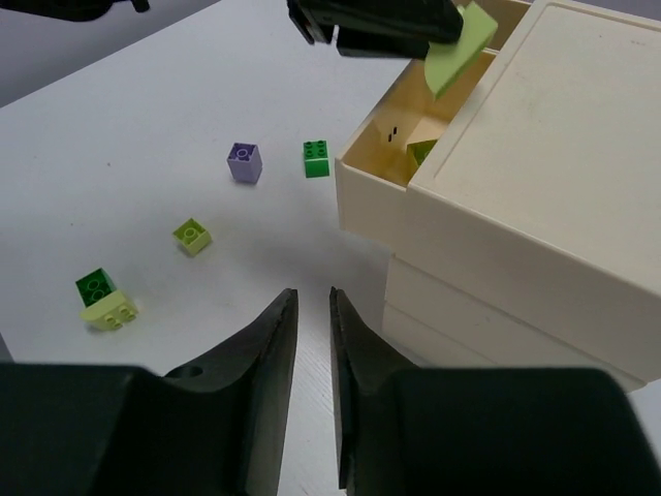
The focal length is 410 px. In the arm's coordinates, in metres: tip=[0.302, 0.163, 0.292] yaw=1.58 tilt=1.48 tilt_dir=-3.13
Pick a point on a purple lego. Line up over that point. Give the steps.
Purple lego: at (244, 160)
Spot straight below the gripper: (335, 434)
Error right in the image ≈ -0.114 m
Error up in the image ≈ 0.317 m
Image right, in the arm's axes = (cos(yaw), sin(yaw)) = (cos(1.58), sin(1.58)) = (-0.009, 1.000)
Image up, in the arm's axes = (-sin(yaw), cos(yaw)) = (-1.000, -0.009)
Move = error right · image right + error up · image up = -0.114 · (-0.009, 1.000) + 0.317 · (-1.000, -0.009) = (-0.316, -0.117) m
New position = tip + move = (0.302, 0.163) + (-0.316, -0.117) = (-0.014, 0.046) m
Distance to move = √((-0.316)² + (-0.117)²) = 0.337 m
Lined up before moving (within 0.02 m)? 0.337 ≥ 0.02, so no
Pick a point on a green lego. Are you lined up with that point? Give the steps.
Green lego: at (315, 150)
Spot straight below the gripper: (335, 434)
Error right in the image ≈ -0.025 m
Error up in the image ≈ 0.346 m
Image right, in the arm's axes = (cos(yaw), sin(yaw)) = (cos(1.58), sin(1.58)) = (-0.009, 1.000)
Image up, in the arm's axes = (-sin(yaw), cos(yaw)) = (-1.000, -0.009)
Move = error right · image right + error up · image up = -0.025 · (-0.009, 1.000) + 0.346 · (-1.000, -0.009) = (-0.346, -0.028) m
New position = tip + move = (0.302, 0.163) + (-0.346, -0.028) = (-0.044, 0.135) m
Distance to move = √((-0.346)² + (-0.028)²) = 0.347 m
Lined up (within 0.02 m)? 0.347 ≥ 0.02, so no
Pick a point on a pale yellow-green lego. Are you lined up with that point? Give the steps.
Pale yellow-green lego: at (114, 310)
Spot straight below the gripper: (335, 434)
Error right in the image ≈ -0.234 m
Error up in the image ≈ 0.117 m
Image right, in the arm's axes = (cos(yaw), sin(yaw)) = (cos(1.58), sin(1.58)) = (-0.009, 1.000)
Image up, in the arm's axes = (-sin(yaw), cos(yaw)) = (-1.000, -0.009)
Move = error right · image right + error up · image up = -0.234 · (-0.009, 1.000) + 0.117 · (-1.000, -0.009) = (-0.115, -0.235) m
New position = tip + move = (0.302, 0.163) + (-0.115, -0.235) = (0.187, -0.072) m
Distance to move = √((-0.115)² + (-0.235)²) = 0.262 m
Lined up (within 0.02 m)? 0.262 ≥ 0.02, so no
